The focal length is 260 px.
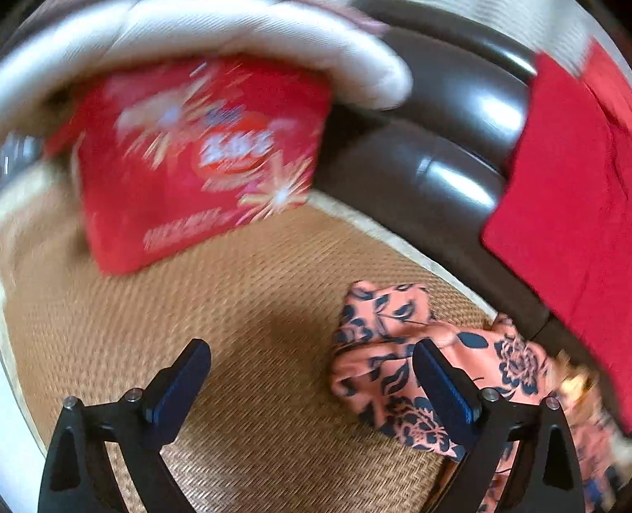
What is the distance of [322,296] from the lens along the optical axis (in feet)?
0.73

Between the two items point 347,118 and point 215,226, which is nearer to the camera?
point 215,226

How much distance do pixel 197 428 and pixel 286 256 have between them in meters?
0.18

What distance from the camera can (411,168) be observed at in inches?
13.69

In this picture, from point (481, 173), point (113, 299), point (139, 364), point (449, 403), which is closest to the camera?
point (449, 403)

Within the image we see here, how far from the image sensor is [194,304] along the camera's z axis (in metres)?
0.18

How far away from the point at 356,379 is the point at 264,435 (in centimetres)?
7.0

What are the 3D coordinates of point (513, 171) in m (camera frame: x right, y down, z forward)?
(0.311, -0.140, 0.296)

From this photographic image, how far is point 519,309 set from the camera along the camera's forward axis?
0.31m

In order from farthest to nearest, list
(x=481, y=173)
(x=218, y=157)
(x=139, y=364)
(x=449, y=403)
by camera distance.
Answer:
(x=481, y=173)
(x=218, y=157)
(x=139, y=364)
(x=449, y=403)

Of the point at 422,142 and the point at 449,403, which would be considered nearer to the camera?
the point at 449,403

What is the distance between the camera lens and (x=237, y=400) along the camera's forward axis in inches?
5.38

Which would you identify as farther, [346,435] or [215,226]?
[215,226]

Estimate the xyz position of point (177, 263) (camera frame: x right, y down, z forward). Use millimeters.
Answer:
(-126, 5, 207)

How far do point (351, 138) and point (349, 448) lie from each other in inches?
15.58

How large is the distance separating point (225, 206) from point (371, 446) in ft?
0.80

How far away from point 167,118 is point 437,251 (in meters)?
0.37

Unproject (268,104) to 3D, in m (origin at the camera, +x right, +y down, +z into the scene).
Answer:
(-0.045, -0.148, 0.212)

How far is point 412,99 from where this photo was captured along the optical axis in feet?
1.22

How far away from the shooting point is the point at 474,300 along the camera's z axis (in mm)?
297

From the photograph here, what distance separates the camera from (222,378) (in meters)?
0.14

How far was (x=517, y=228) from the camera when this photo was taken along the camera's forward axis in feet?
0.97

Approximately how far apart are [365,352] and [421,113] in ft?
1.35
